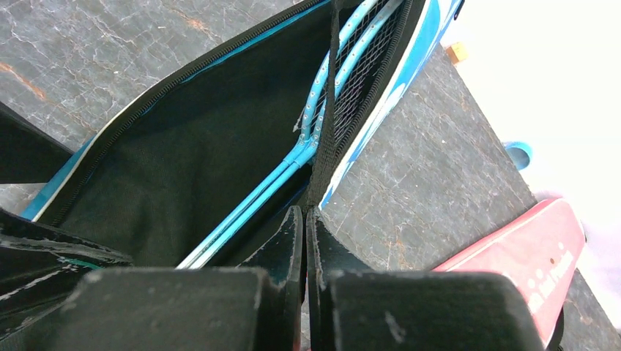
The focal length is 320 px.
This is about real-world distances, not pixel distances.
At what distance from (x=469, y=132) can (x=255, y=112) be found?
378 mm

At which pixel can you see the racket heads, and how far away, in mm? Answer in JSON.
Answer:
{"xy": [355, 62], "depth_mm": 191}

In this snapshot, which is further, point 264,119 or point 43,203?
point 264,119

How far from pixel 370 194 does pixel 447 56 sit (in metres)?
0.304

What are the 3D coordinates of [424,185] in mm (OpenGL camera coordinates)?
(164, -12, -449)

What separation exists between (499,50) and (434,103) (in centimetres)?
13.8

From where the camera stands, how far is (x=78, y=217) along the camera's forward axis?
9.91 inches

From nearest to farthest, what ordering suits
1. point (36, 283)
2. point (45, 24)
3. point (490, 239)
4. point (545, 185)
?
point (36, 283) → point (45, 24) → point (490, 239) → point (545, 185)

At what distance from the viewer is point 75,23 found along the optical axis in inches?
12.00

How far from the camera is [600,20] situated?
0.403m

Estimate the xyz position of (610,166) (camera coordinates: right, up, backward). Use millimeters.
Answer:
(454, 16, -473)

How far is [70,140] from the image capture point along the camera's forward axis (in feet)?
0.926

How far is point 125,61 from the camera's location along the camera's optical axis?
31.7 cm

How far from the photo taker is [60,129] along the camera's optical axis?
28.1cm

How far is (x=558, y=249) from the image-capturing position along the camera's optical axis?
1.595 ft

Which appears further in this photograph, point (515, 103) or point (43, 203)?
point (515, 103)

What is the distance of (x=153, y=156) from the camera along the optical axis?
11.01 inches

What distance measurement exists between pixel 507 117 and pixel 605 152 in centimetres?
14.1
